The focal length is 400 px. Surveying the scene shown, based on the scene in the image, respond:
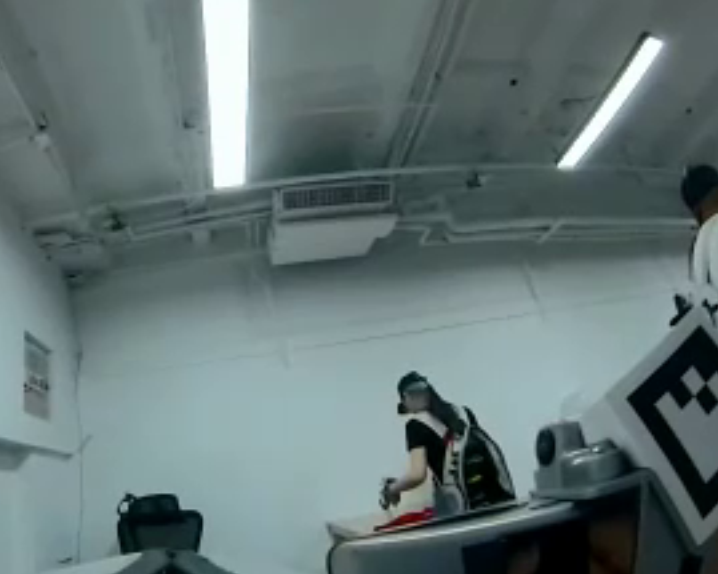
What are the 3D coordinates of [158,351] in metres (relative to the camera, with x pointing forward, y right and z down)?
(2.777, -1.479, 0.474)

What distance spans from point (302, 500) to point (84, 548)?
1630 millimetres

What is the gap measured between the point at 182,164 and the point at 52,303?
1395 mm

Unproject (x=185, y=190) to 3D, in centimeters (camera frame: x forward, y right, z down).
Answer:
(257.1, -111.4, -69.0)

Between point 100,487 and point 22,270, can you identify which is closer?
point 22,270

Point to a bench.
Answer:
(407,561)

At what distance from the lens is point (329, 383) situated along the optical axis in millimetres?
3100

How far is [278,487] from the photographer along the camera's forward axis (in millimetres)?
2651

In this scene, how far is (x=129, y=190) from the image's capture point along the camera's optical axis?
2.557 meters

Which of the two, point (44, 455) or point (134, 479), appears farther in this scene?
point (134, 479)

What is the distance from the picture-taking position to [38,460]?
5.644 feet

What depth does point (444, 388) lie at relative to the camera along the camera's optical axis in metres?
3.375

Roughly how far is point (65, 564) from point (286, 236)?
275.9cm

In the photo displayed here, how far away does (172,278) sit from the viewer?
3.065m

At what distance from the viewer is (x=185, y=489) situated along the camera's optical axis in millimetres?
2407

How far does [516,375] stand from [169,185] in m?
3.170

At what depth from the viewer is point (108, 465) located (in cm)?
227.2

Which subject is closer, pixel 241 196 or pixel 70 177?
pixel 70 177
